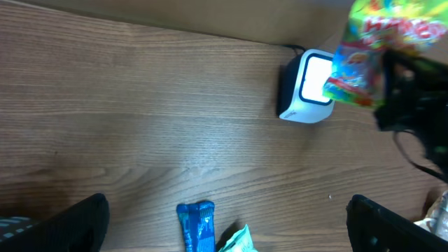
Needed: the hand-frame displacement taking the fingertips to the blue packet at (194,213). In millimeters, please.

left by 49 / down by 216 / forward by 197

